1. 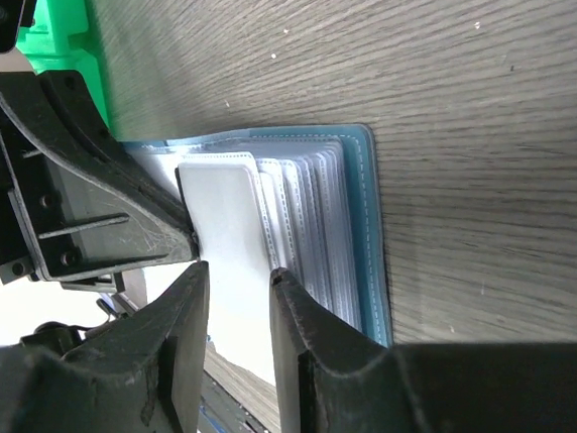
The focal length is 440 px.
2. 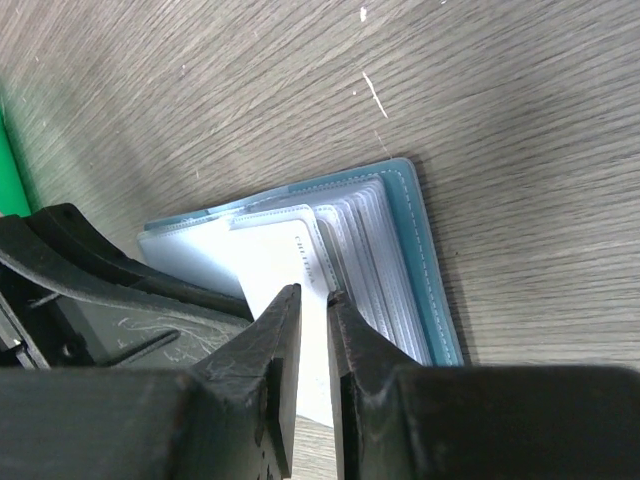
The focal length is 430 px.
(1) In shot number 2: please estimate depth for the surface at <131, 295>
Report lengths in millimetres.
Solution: 181
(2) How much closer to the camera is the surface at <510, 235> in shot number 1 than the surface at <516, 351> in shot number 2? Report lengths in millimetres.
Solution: 36
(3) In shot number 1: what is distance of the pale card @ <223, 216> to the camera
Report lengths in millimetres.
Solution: 164
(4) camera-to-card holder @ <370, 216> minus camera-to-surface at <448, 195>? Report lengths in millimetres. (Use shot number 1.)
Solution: 22
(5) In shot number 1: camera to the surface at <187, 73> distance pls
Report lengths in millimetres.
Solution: 221
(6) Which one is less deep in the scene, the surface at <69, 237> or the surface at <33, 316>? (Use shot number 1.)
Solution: surface at <69, 237>
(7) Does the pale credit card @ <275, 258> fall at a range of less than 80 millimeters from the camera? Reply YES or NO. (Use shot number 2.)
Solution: NO
